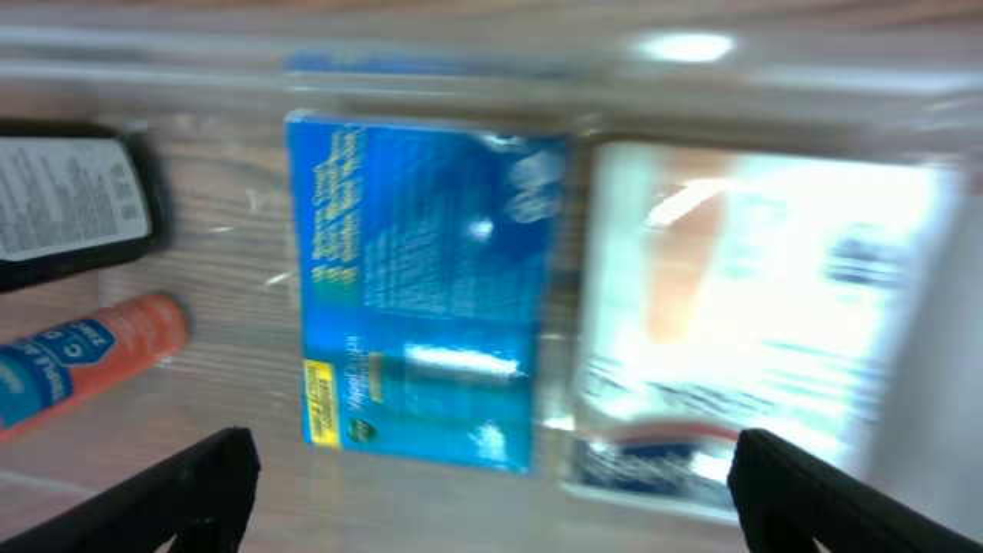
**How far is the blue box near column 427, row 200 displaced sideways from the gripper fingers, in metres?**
0.018 m left

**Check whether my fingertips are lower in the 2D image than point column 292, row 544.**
no

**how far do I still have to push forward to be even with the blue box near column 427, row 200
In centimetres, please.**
about 7.2 cm

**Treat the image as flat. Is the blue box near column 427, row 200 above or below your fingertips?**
above

